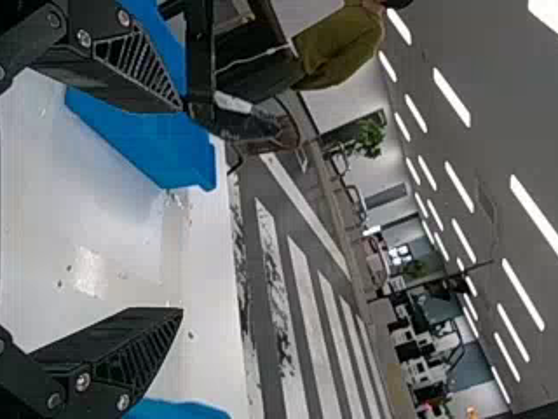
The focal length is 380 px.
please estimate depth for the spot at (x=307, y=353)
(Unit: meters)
3.18 m
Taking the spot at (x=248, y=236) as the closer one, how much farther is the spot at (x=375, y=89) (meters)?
4.67 m
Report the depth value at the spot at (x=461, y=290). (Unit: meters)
6.46 m
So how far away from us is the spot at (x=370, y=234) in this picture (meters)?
8.11 m
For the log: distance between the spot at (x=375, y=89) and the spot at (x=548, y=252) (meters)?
4.70 m
